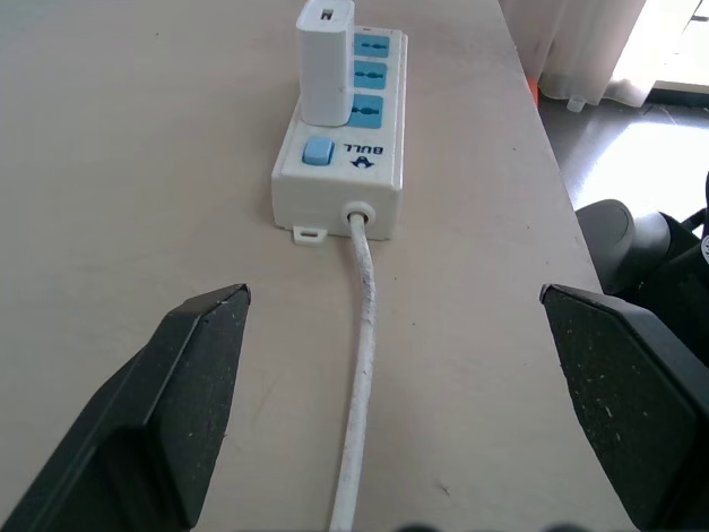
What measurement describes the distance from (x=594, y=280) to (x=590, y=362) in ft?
0.449

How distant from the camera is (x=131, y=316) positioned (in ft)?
0.571

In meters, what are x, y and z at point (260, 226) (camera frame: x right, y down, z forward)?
(-0.045, -0.019, 0.212)

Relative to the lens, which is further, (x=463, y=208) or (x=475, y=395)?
(x=463, y=208)

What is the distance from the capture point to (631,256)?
314 mm

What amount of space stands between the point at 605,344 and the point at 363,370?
0.295 feet

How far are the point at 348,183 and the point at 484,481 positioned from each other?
0.401 ft

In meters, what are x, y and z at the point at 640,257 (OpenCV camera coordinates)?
(0.205, -0.006, 0.317)

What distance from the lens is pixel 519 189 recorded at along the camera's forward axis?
0.808 feet

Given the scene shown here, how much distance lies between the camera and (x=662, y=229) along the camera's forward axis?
0.328 meters

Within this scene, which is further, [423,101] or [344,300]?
[423,101]

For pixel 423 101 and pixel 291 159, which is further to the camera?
pixel 423 101

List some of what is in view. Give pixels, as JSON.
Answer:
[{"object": "cord", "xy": [361, 368]}]

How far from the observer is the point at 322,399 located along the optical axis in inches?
6.06

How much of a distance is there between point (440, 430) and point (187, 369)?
107 mm

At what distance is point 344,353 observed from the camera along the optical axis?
167mm

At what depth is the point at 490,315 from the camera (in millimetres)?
188

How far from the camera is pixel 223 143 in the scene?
25.5 centimetres
